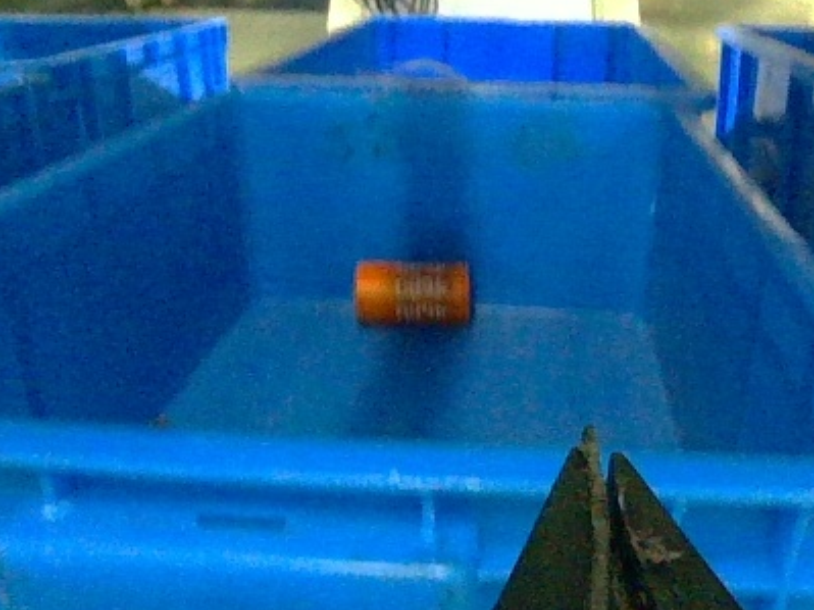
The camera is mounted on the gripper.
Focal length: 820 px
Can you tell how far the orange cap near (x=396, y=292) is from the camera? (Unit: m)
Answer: Approx. 0.555 m.
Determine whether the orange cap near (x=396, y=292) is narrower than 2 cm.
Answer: No.
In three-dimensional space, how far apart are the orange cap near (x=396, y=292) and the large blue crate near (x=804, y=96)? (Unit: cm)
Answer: Approx. 38.5 cm.
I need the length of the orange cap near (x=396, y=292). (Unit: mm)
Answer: Approx. 77 mm.
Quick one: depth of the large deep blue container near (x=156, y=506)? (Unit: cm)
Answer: Approx. 17.9 cm.
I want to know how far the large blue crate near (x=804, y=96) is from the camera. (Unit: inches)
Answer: Approx. 26.9 in.
